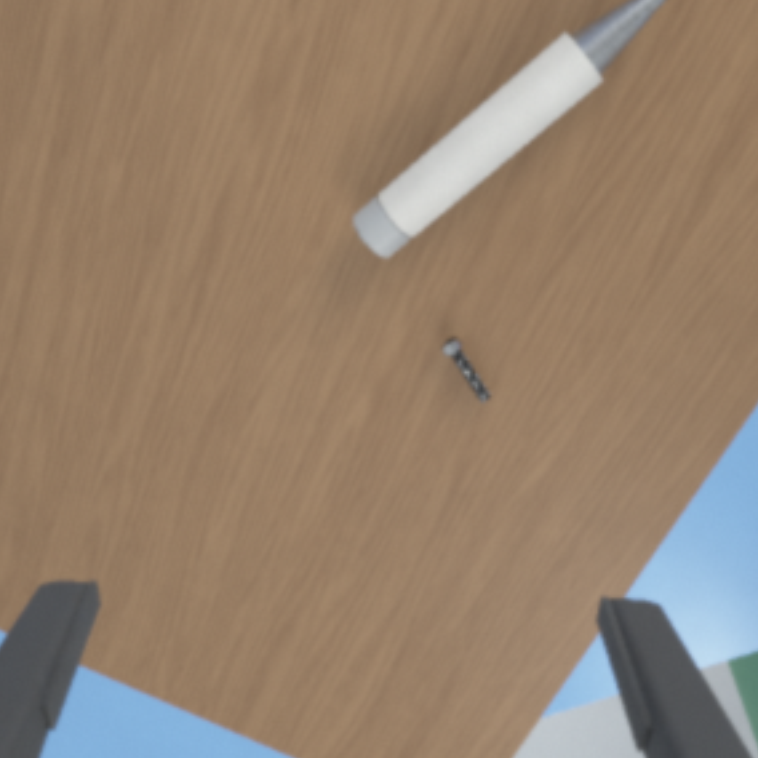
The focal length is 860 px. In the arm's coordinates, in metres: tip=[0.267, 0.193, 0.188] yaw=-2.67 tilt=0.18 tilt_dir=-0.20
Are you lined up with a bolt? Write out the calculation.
Bolt: pixel (465, 366)
Going straight down, the gripper lands at: (437, 239)
Offset right in the image ~ 0.014 m
Offset up in the image ~ -0.045 m
Image right, in the arm's axes = (cos(yaw), sin(yaw)) = (cos(-2.67), sin(-2.67)) = (-0.891, -0.454)
Image up, in the arm's axes = (-sin(yaw), cos(yaw)) = (0.454, -0.891)
Move = offset right * image right + offset up * image up = 0.014 * (-0.891, -0.454) + (-0.045) * (0.454, -0.891) = (-0.033, 0.034) m
Goal = tip + move = (0.267, 0.193) + (-0.033, 0.034) = (0.234, 0.227) m
Distance to move = sqrt((-0.033)**2 + 0.034**2) = 0.047 m
Lined up (within 0.02 m)? 0.047 >= 0.02, so no
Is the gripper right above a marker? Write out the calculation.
Marker: pixel (505, 121)
Going straight down, the gripper lands at: (437, 239)
Offset right in the image ~ 0.020 m
Offset up in the image ~ 0.044 m
Image right, in the arm's axes = (cos(yaw), sin(yaw)) = (cos(-2.67), sin(-2.67)) = (-0.891, -0.454)
Image up, in the arm's axes = (-sin(yaw), cos(yaw)) = (0.454, -0.891)
Move = offset right * image right + offset up * image up = 0.020 * (-0.891, -0.454) + 0.044 * (0.454, -0.891) = (0.002, -0.048) m
Goal = tip + move = (0.267, 0.193) + (0.002, -0.048) = (0.269, 0.145) m
Distance to move = sqrt(0.002**2 + (-0.048)**2) = 0.048 m
Lined up (within 0.02 m)? 0.048 >= 0.02, so no
